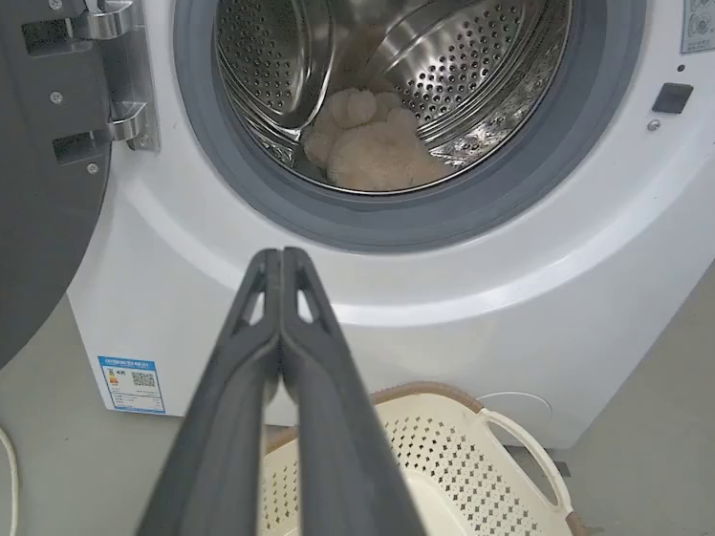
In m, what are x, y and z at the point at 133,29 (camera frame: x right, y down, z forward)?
(-0.162, -0.173, 0.305)

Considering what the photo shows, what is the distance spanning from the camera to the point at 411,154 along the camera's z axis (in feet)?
2.06

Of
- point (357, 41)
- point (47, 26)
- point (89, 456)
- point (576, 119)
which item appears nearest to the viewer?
point (47, 26)

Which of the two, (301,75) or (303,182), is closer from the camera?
(303,182)

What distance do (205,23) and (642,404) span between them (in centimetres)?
79.3

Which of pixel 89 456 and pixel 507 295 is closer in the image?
pixel 507 295

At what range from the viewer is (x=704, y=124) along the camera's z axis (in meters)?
0.38

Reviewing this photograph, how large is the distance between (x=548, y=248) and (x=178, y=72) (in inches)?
14.10

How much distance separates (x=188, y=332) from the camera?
490 millimetres

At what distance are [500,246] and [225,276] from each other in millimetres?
263

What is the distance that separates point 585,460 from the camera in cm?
67.7

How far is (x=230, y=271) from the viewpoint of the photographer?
17.84 inches

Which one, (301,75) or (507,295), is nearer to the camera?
(507,295)

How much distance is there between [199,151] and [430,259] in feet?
0.78

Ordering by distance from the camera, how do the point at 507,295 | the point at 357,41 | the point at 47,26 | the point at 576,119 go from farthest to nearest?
the point at 357,41, the point at 507,295, the point at 576,119, the point at 47,26

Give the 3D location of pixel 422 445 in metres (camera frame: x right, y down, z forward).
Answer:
(0.073, 0.213, 0.589)

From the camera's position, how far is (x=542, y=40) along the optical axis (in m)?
0.67

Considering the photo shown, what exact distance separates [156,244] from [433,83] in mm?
502

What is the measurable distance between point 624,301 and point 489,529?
28.7 cm

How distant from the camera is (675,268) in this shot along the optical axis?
0.45 metres

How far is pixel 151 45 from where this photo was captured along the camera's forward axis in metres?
0.32

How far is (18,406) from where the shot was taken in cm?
59.6

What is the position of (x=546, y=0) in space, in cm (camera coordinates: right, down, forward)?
(25.7, -36.8, 64.7)
